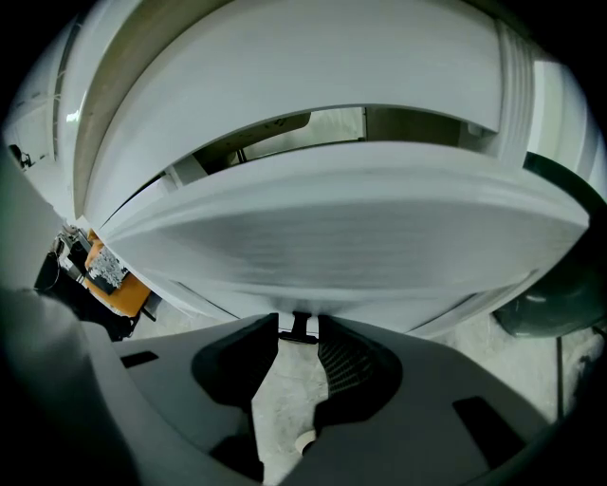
> Tell me the depth offset from pixel <179, 158> to pixel <303, 358>. Report lengths in centimetres. Just the number.
38.4
> How much distance separates the camera from pixel <218, 126> (centimetres)? Just the number.
7.1
> Compared with pixel <190, 158>, is pixel <188, 140> farther from the camera? (Y/N)
N
> So how far away from us is pixel <305, 348> in this picture (centimetres)? Just the number.
49.2
> Pixel <305, 348> is how far from pixel <179, 158> (centimetres)? Just the number.
64.0
> Give me the range from the camera to pixel <319, 367>. Report lengths in centimetres. Just the number.
43.8
